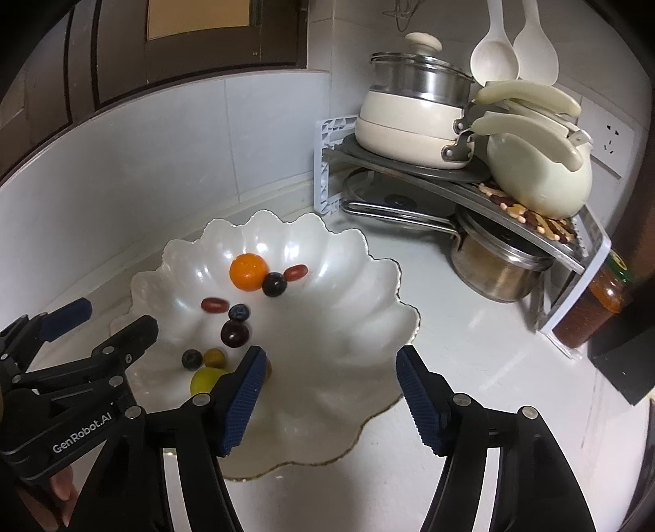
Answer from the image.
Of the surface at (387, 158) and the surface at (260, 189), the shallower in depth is the surface at (387, 158).
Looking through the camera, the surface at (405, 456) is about 17.1 centimetres away.
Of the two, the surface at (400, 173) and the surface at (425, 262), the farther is the surface at (425, 262).
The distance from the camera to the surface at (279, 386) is 21.0 centimetres.
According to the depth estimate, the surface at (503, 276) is 26.6 centimetres from the camera.
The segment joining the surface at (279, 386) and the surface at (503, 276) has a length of 28.8 centimetres.
